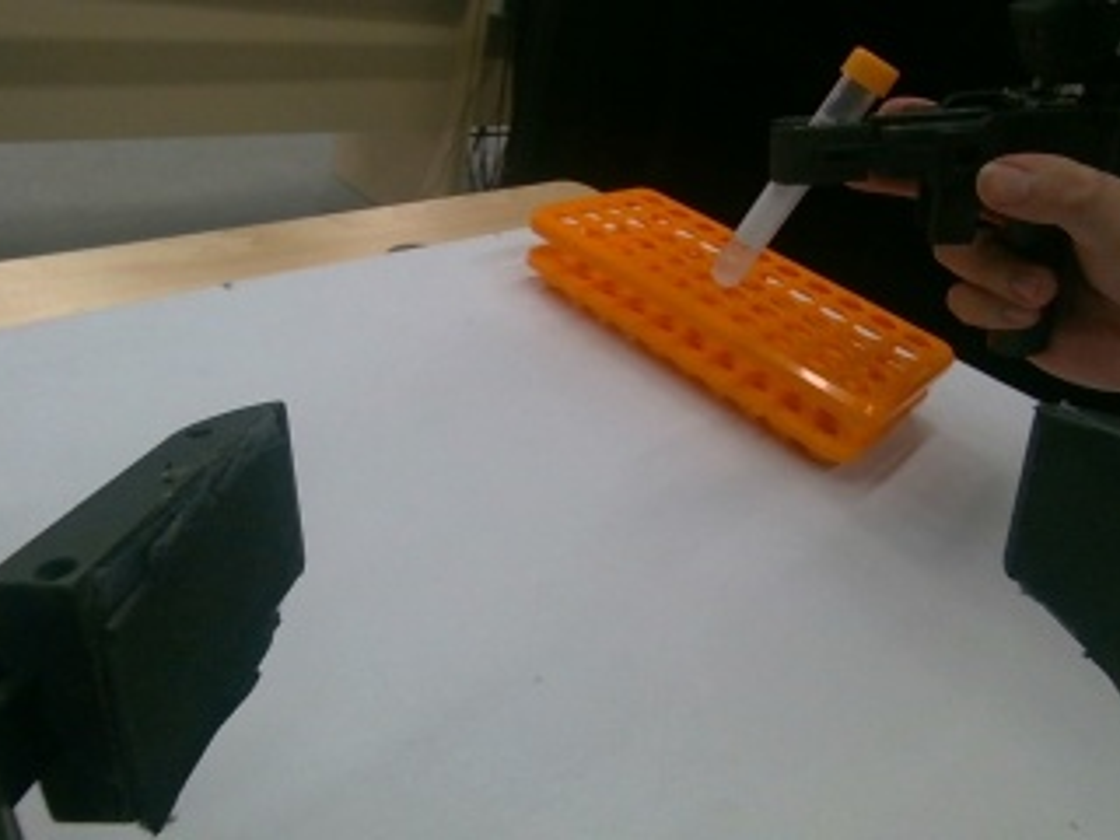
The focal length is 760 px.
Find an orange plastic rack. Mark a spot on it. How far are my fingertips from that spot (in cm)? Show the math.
Where the fingertips would meet: pixel (637, 470), depth: about 11.4 cm
Orange plastic rack: pixel (792, 348), depth: about 39.9 cm
Ahead = object depth - fingertip depth = 39.9 - 11.4 = 28.5 cm
Right of the fingertips: about 10.6 cm
Down from the fingertips: about -4.5 cm
Distance = sqrt(ahead^2 + right^2 + down^2) = sqrt(28.5^2 + 10.6^2 + (-4.5)^2) = 30.7 cm
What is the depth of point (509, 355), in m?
0.423
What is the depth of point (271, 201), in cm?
207.2
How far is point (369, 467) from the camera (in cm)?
32.7
